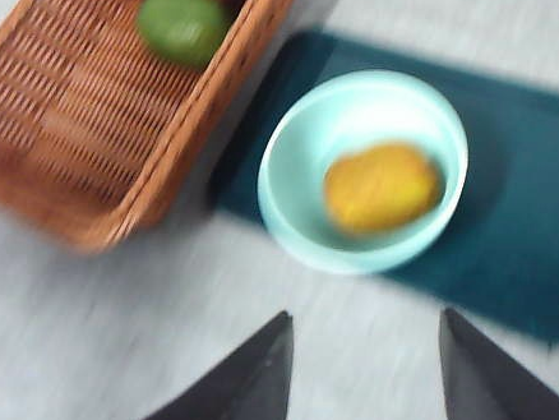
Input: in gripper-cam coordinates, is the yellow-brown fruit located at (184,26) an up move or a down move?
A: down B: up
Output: B
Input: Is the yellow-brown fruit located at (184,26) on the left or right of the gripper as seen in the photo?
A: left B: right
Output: A
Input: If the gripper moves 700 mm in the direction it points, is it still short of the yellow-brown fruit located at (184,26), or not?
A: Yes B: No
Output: B
